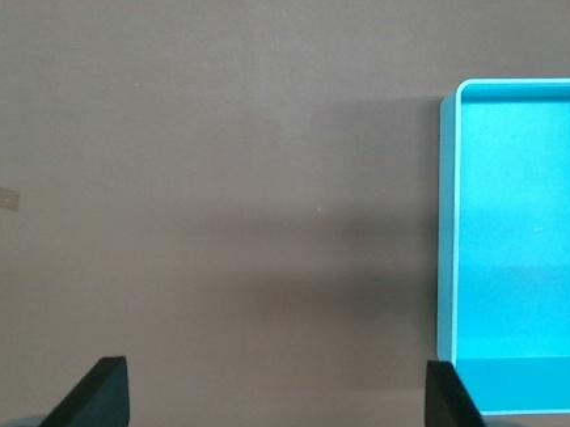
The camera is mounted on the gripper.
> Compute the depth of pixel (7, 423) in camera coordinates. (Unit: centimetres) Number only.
64.3
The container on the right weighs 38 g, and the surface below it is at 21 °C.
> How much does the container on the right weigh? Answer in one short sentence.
The container on the right weighs 38 g.
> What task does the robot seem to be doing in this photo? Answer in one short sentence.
The gripper seems to be hovering over a mostly bare surface beside a container, but no specific task is clear.
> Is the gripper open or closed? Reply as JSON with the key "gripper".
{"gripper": "open"}
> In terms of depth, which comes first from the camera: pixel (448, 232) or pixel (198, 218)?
pixel (448, 232)
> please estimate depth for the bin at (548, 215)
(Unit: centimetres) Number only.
55.0
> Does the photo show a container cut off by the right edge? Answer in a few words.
Yes, it does.
